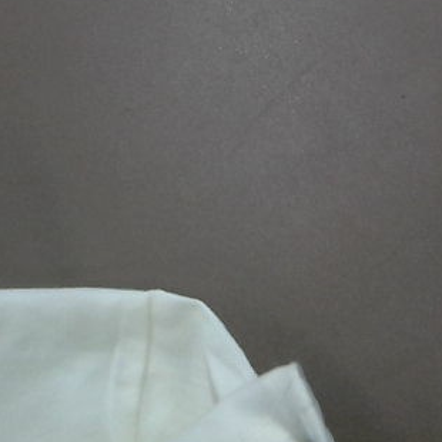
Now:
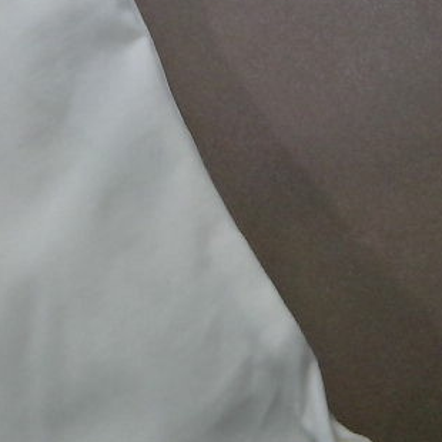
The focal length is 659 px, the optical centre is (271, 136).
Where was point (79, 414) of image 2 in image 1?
out of view
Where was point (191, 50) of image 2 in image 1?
out of view
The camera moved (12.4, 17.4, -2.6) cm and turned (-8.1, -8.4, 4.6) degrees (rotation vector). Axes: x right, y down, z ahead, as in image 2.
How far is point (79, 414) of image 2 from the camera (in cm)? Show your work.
In image 1: out of view, so can't triangulate
Depth ~ 17.5 cm
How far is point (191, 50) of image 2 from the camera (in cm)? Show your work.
In image 1: out of view, so can't triangulate
Depth ~ 20.4 cm
